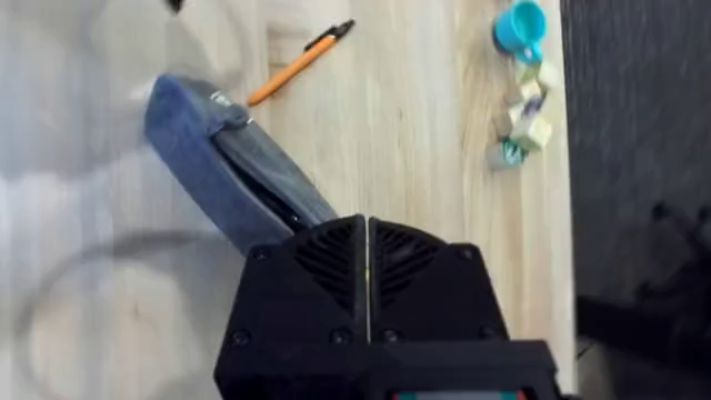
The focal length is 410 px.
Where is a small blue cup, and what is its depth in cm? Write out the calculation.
Location: (519, 29)
Endpoints: (494, 28), (543, 33)
Apparent size = sqrt((543 - 494)^2 + (33 - 28)^2) = 49 px
Physical size ≈ 6.0 cm
Depth = focal length * physical size / apparent size = 410 * 6.0 / 49 = 50.2 cm
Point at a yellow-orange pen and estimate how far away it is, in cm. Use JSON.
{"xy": [322, 43], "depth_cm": 41.6}
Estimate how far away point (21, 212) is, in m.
0.32
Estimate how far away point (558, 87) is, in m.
0.55
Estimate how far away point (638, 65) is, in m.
2.01
